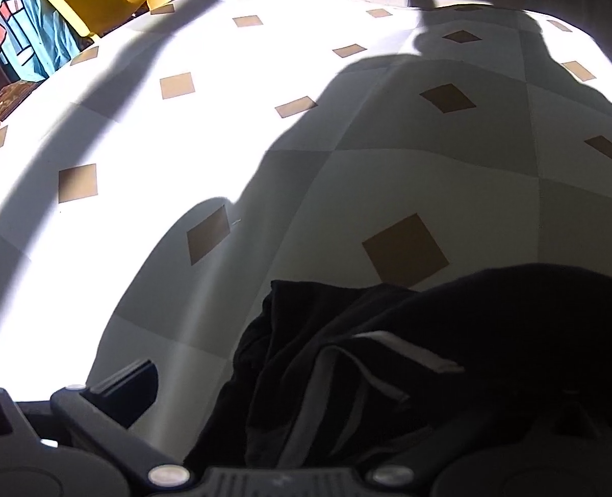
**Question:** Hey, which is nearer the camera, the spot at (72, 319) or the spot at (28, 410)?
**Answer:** the spot at (28, 410)

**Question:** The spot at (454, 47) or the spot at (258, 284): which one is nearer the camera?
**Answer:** the spot at (258, 284)

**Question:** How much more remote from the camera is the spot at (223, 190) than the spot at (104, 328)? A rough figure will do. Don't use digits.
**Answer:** three inches

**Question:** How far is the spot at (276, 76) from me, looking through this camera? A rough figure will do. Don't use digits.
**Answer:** seventeen inches

